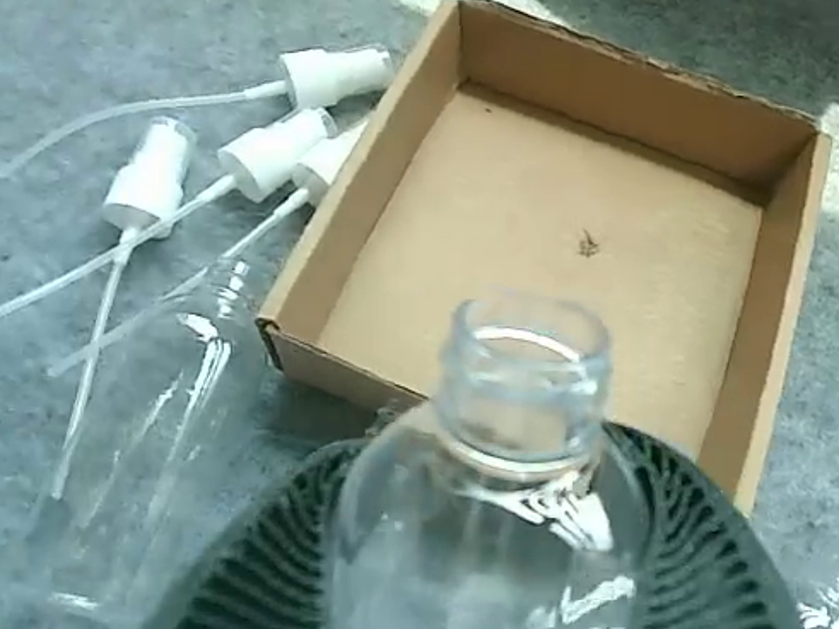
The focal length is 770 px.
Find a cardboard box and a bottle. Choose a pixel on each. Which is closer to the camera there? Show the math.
Cardboard box: pixel (535, 158), depth ≈ 31.3 cm
Bottle: pixel (491, 530), depth ≈ 9.9 cm
Depths: 9.9 < 31.3
Closer: bottle
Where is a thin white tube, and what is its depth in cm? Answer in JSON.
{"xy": [224, 183], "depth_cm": 27.6}
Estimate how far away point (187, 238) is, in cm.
28.0
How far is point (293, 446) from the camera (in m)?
0.251
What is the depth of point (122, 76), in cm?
30.8
